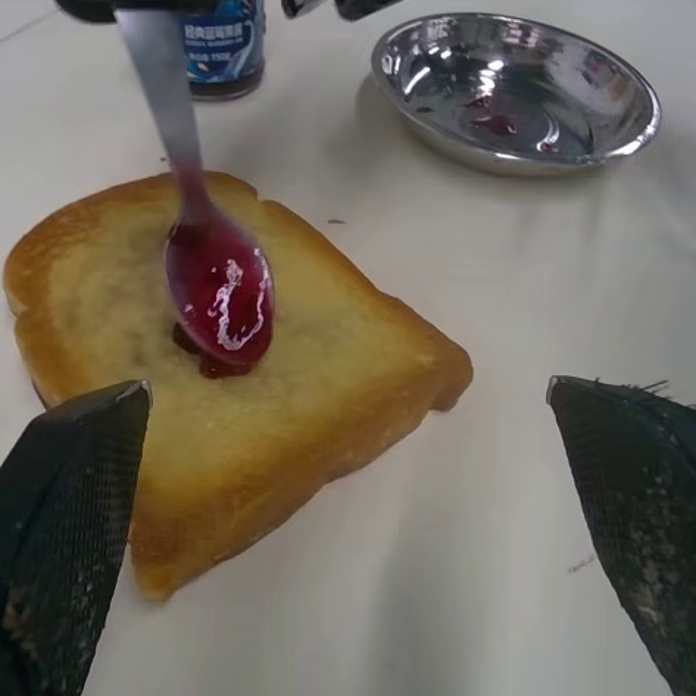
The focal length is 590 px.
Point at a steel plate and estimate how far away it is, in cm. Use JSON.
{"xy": [518, 93], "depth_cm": 31.1}
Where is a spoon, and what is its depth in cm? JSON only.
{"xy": [197, 227], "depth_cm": 15.4}
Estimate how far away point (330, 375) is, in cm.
17.3
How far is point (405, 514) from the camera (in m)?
0.17
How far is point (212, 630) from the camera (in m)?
0.15
